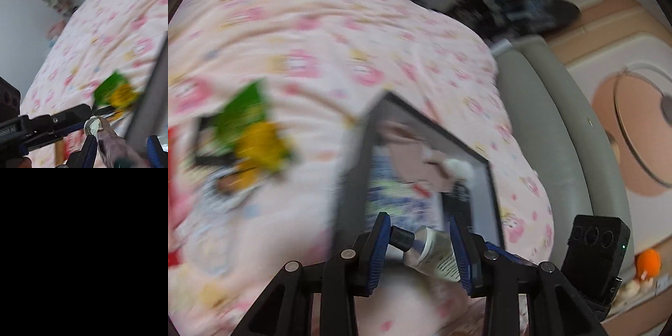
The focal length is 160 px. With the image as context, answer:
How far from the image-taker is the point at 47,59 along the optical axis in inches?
45.11

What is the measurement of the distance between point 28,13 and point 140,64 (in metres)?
2.359

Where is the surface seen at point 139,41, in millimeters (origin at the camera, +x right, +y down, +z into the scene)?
(167, -136, 460)

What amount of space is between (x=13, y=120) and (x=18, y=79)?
2.203 meters

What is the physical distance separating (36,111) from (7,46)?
5.565 ft

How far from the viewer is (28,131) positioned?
138mm

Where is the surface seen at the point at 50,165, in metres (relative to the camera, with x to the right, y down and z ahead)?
(-0.126, 0.265, 0.476)

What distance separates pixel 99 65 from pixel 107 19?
13.42 inches

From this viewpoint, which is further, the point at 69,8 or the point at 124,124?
the point at 69,8

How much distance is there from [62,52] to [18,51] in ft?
4.823

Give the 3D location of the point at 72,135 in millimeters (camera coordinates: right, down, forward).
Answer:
(-39, 155, 465)

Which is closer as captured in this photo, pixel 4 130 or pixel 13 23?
pixel 4 130

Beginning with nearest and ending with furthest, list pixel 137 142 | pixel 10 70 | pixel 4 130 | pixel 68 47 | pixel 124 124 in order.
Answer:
pixel 4 130 < pixel 137 142 < pixel 124 124 < pixel 68 47 < pixel 10 70

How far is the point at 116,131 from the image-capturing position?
345 mm

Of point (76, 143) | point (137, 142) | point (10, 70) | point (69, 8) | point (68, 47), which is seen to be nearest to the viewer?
point (137, 142)

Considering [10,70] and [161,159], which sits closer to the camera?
[161,159]

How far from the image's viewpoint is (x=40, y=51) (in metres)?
2.315

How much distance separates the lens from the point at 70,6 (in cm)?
244.2

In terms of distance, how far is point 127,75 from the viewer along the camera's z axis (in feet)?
1.376

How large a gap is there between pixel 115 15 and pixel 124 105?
21.20 inches

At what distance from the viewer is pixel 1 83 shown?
0.200 m

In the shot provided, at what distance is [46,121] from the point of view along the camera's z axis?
0.505 ft

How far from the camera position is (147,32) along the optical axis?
451 millimetres
